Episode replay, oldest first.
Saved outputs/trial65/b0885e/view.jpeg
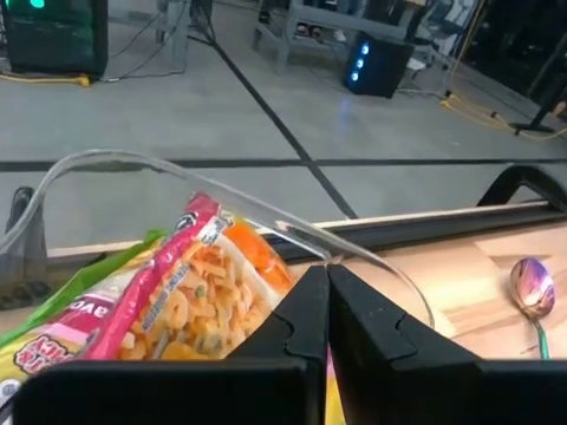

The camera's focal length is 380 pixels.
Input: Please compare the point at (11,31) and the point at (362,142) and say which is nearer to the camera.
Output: The point at (11,31).
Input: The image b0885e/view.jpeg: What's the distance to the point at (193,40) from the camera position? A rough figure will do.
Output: 3.5 m.
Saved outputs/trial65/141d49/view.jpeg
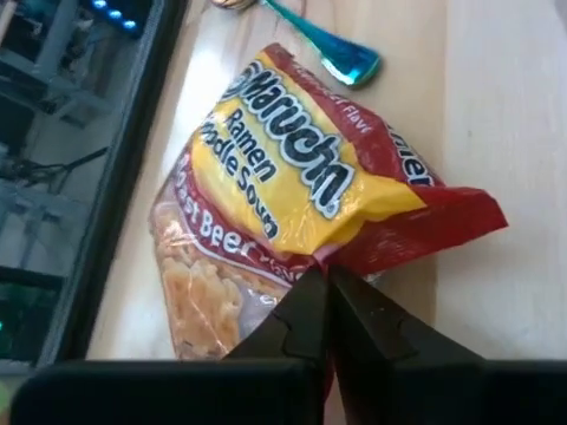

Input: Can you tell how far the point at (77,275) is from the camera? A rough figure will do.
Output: 0.3 m.
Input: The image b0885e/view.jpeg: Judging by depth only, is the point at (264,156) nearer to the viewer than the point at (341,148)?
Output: Yes.
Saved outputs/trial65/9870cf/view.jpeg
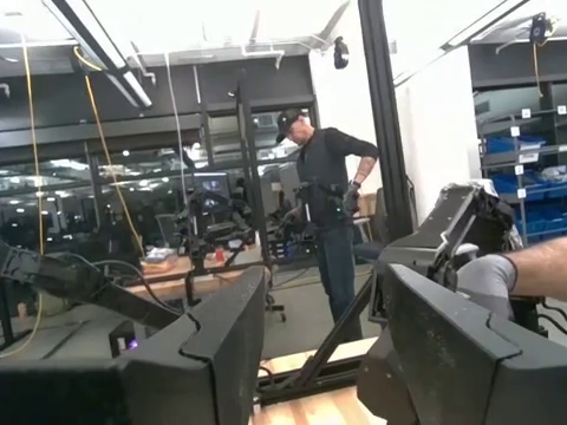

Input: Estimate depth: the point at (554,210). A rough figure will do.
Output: 4.4 m.
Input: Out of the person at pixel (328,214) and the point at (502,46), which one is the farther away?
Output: The point at (502,46).
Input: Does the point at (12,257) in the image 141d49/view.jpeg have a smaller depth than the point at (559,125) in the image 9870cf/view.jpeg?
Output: Yes.
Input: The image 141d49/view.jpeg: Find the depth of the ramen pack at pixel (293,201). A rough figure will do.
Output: 0.1 m.
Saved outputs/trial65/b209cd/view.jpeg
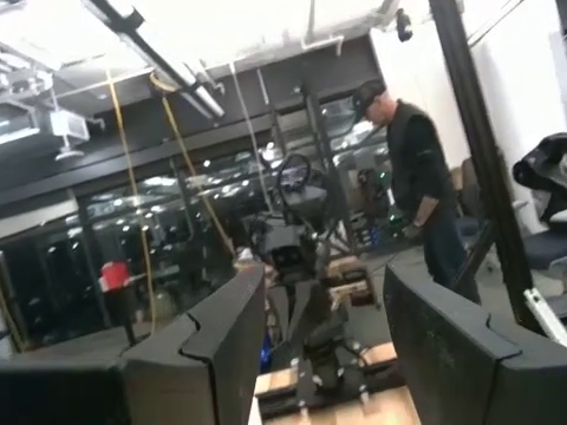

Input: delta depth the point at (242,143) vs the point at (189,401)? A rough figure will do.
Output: 4.7 m.
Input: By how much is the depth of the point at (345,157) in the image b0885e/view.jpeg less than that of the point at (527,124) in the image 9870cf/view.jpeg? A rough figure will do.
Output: 2.3 m.
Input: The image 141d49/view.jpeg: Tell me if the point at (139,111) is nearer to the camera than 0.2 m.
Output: No.
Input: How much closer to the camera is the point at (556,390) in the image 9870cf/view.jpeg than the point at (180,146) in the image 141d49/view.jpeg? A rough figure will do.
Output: 0.2 m.
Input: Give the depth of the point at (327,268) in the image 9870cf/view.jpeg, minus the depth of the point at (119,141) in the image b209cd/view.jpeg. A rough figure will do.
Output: -2.3 m.
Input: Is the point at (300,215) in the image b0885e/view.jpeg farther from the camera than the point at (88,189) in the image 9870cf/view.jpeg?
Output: No.
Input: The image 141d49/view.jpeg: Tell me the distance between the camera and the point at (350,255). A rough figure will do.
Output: 0.1 m.
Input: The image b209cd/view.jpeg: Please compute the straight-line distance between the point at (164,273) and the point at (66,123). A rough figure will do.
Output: 2.0 m.
